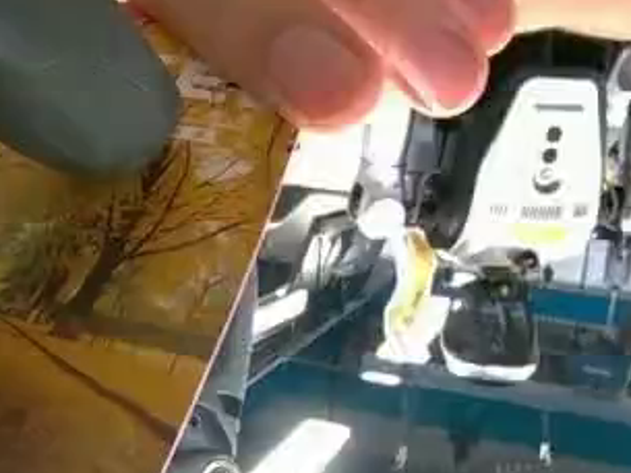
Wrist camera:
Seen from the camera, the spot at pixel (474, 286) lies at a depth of 2.04 m.
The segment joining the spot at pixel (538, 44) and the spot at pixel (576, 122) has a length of 0.17 m.
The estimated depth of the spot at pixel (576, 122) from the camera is 1.86 m.
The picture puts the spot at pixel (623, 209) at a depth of 2.05 m.
